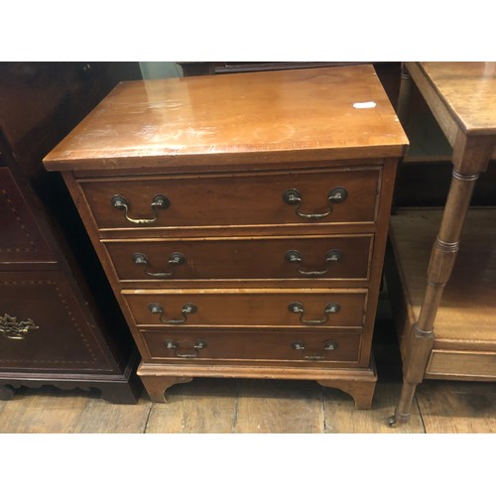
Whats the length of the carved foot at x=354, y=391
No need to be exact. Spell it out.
eleven centimetres
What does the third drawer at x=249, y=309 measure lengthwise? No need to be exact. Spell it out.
thirty-nine centimetres
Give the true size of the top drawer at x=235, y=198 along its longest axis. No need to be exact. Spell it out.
forty-two centimetres
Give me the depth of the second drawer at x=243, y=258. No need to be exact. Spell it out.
ninety-one centimetres
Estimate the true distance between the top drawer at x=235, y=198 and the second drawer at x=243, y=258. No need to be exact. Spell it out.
eleven centimetres
